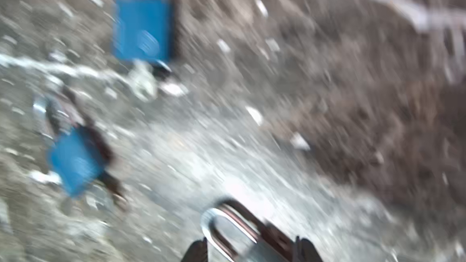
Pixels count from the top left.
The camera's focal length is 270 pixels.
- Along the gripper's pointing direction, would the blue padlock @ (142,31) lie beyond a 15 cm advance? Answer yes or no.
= no
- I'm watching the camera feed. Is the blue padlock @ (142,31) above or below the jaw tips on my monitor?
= above
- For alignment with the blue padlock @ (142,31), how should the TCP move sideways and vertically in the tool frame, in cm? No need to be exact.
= left 6, up 5
